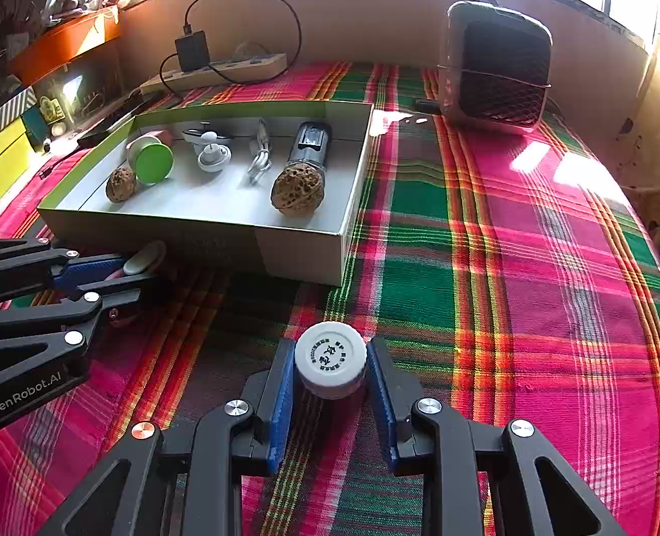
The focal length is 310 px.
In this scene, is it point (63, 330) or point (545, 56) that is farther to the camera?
point (545, 56)

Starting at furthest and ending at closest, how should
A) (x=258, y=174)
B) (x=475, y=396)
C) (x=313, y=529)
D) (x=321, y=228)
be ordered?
(x=258, y=174)
(x=321, y=228)
(x=475, y=396)
(x=313, y=529)

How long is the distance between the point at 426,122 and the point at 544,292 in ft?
0.673

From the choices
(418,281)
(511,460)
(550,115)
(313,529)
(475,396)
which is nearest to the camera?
(511,460)

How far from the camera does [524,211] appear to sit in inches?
7.39

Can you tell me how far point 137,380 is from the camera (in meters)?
0.120

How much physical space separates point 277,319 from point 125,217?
0.331 ft

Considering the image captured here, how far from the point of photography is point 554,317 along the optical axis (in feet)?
0.437

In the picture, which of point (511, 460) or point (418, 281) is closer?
point (511, 460)

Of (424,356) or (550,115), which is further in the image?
(550,115)

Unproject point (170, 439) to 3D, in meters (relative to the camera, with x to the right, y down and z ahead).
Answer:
(-0.043, 0.046, 0.067)

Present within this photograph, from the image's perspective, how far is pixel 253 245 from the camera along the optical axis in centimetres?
13.8

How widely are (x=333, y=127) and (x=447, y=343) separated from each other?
0.608 feet

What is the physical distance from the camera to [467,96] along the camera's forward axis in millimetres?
235

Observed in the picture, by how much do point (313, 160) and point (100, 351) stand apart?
16.8 cm

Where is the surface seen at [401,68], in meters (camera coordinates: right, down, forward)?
(0.116, -0.325, 0.421)

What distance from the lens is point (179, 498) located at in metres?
0.088

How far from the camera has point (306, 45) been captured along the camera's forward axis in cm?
43.6

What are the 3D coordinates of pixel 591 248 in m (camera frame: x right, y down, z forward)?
(0.188, -0.015, 0.165)

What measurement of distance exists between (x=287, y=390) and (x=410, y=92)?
375 mm

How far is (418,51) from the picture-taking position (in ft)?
1.337

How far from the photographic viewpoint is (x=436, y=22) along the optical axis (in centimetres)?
36.0

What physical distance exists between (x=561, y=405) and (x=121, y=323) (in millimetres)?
215
